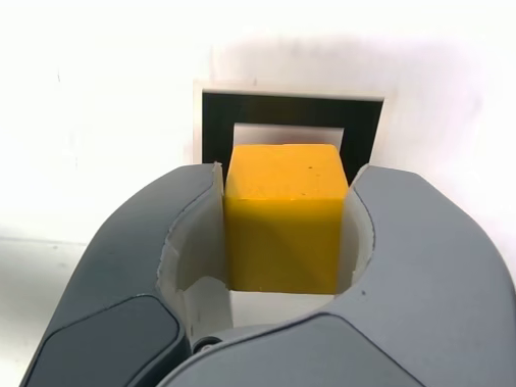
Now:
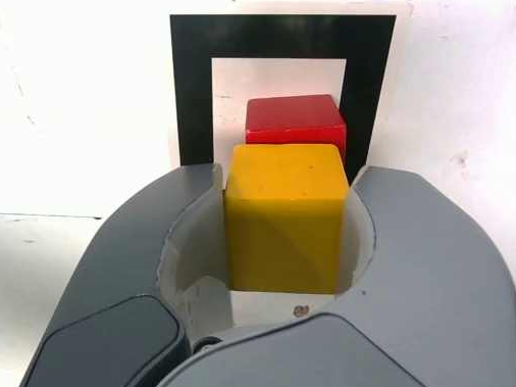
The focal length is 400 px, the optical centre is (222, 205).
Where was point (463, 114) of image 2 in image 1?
[436, 174]
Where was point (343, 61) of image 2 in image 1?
[340, 130]
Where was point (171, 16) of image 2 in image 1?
[203, 91]
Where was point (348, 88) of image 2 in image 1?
[343, 151]
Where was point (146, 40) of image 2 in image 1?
[181, 107]
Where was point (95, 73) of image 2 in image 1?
[136, 131]
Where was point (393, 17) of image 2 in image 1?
[380, 99]
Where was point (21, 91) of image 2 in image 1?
[72, 142]
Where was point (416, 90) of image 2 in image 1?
[399, 154]
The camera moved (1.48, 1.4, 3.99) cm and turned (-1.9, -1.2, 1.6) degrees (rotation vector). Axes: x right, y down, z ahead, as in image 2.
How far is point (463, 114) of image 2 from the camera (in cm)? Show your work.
In image 1: (436, 174)
Lens distortion: small
With the camera's turn undone = (436, 174) rotated by (1.9, 1.2, -1.6) degrees = (446, 154)
Disparity in y = 154 - 114 = 40 px
Pixels from centre = 154 - 205 = -51 px
Depth = (focal length * move down - pixels from centre * move ahead) / disparity = (400 * 1.4 - (-51) * 3.99) / 40 = (560 - (-203.49)) / 40 = 763.49 / 40 = 19.1 cm
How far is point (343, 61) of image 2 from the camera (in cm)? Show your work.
In image 1: (340, 130)
Lens distortion: small
With the camera's turn undone = (340, 130) rotated by (1.9, 1.2, -1.6) degrees = (348, 112)
Disparity in y = 112 - 61 = 51 px
Pixels from centre = 112 - 205 = -93 px
Depth = (focal length * move down - pixels from centre * move ahead) / disparity = (400 * 1.4 - (-93) * 3.99) / 51 = (560 - (-371.07)) / 51 = 931.07 / 51 = 18.3 cm
